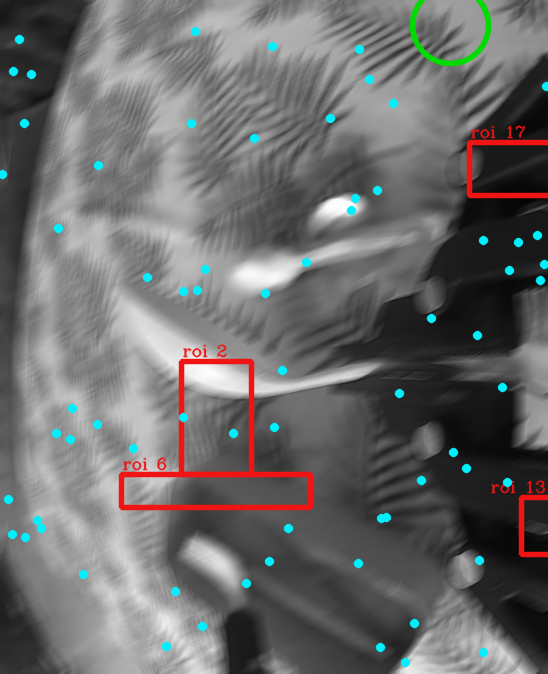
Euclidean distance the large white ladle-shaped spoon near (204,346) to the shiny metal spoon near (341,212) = 16 centimetres
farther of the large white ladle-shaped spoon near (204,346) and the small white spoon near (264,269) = the small white spoon
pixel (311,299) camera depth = 27 centimetres
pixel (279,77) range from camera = 27 centimetres
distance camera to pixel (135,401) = 39 centimetres
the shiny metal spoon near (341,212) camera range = 24 centimetres
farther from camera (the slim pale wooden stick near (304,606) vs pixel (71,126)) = pixel (71,126)
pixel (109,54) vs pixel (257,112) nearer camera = pixel (257,112)
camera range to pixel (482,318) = 7 centimetres
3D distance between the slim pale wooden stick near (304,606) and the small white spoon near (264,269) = 26 centimetres
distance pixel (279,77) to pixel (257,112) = 3 centimetres
